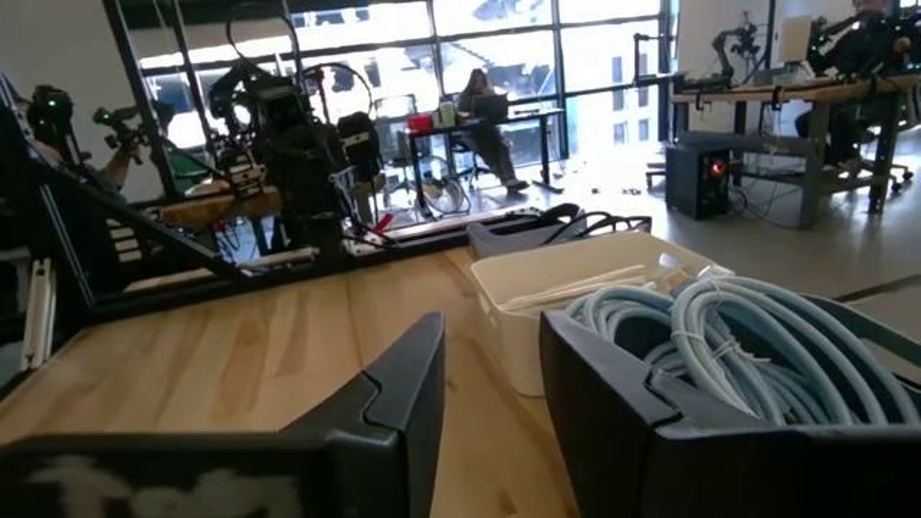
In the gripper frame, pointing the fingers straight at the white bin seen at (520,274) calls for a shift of 5.2 centimetres to the right and 13.1 centimetres down.
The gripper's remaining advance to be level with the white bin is 35.2 centimetres.
